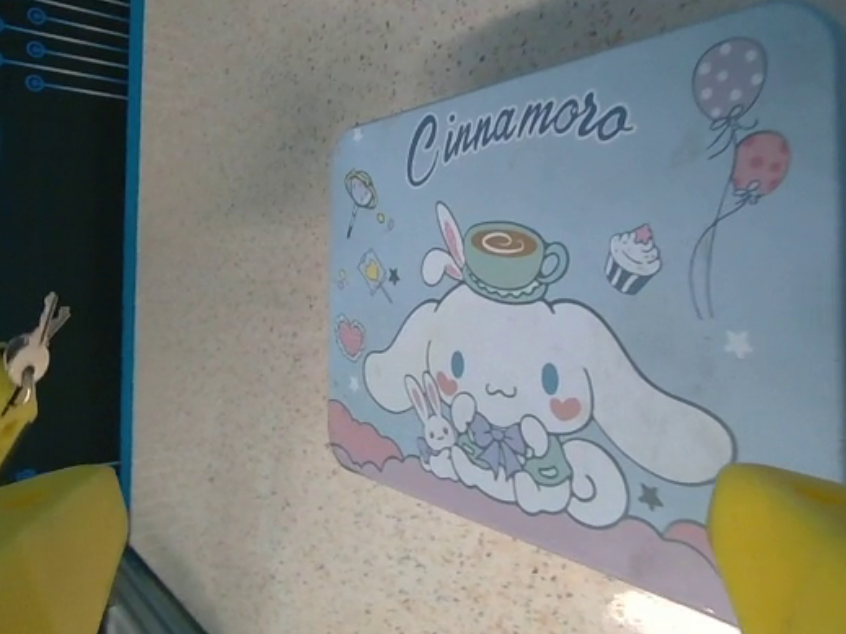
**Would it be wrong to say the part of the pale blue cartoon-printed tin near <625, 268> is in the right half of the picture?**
no

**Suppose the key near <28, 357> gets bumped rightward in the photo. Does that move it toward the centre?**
yes

